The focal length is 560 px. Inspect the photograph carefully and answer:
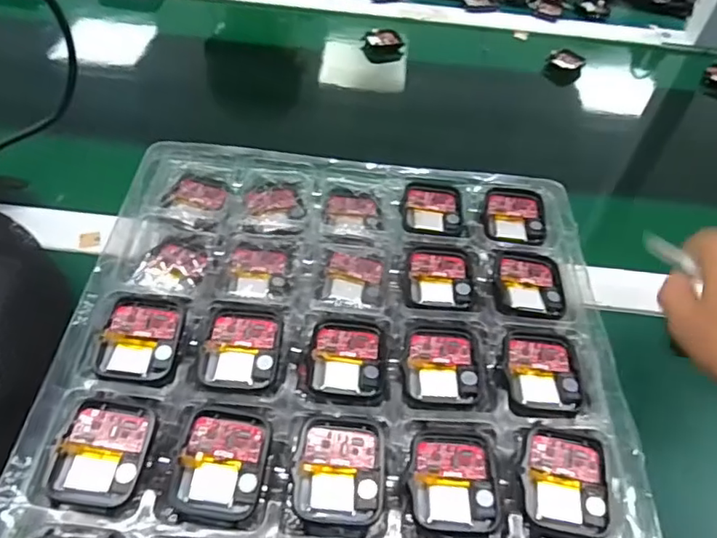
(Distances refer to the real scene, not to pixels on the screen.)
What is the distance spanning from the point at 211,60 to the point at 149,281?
2.871 feet

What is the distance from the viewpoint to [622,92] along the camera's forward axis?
38.35 inches

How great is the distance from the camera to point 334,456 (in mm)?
240

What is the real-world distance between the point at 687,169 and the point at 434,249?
4.374 ft

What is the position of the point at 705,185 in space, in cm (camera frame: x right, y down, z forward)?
(84.7, -20.4, 136.9)

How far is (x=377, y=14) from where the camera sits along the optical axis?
737mm

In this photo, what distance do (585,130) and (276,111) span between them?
2.058 ft

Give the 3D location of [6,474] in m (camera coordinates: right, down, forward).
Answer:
(-0.139, 0.081, 0.221)

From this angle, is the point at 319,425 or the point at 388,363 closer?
the point at 319,425

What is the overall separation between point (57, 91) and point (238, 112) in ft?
1.084

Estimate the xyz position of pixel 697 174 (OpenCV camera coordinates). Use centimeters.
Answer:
(83.2, -23.3, 137.7)

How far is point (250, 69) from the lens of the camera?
110.4cm

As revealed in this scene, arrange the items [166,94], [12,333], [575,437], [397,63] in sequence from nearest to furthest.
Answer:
[575,437] → [12,333] → [397,63] → [166,94]

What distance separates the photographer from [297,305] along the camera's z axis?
29.6 centimetres

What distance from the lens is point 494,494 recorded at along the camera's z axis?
0.238 m

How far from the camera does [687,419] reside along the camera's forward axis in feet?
1.198

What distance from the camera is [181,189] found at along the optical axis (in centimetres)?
35.0

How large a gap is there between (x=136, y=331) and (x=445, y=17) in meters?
0.619

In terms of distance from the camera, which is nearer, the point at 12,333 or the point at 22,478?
the point at 22,478

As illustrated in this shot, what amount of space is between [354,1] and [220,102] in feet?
1.514

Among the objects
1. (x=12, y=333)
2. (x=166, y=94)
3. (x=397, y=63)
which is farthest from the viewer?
(x=166, y=94)

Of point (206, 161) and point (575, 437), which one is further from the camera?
point (206, 161)

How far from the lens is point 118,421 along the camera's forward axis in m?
0.242
